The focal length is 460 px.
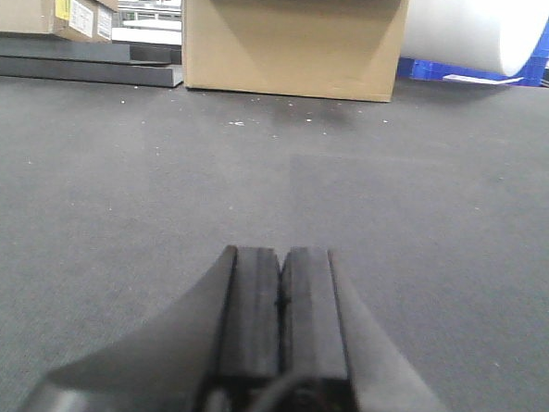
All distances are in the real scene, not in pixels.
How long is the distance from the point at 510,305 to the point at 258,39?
0.707 m

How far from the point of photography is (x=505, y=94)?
112.4 centimetres

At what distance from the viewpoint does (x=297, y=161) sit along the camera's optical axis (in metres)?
0.600

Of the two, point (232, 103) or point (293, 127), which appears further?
point (232, 103)

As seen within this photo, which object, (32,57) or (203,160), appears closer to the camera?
(203,160)

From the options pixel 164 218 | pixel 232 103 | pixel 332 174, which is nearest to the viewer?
pixel 164 218

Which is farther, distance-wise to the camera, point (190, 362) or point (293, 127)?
point (293, 127)

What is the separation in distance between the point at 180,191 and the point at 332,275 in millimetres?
407

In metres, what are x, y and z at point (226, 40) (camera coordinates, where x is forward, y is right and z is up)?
(0.886, -0.095, 0.327)

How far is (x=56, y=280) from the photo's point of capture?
33.6cm

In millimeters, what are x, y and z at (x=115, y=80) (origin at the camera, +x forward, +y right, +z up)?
(928, -327, 259)

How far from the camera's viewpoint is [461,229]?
18.05 inches

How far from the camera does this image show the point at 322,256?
10.8cm

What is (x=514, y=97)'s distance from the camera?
110.4cm

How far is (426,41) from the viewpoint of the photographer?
1.111m

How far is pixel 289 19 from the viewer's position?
880mm

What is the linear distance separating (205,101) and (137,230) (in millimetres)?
503

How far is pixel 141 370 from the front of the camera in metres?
0.065

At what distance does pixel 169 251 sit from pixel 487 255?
27.9 cm

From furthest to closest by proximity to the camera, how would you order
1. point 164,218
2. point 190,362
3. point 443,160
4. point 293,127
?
point 293,127 > point 443,160 > point 164,218 > point 190,362

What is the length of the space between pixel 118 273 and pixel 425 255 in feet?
0.845

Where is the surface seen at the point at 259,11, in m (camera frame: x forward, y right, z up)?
(0.868, -0.029, 0.377)

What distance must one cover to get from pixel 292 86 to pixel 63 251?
0.665m
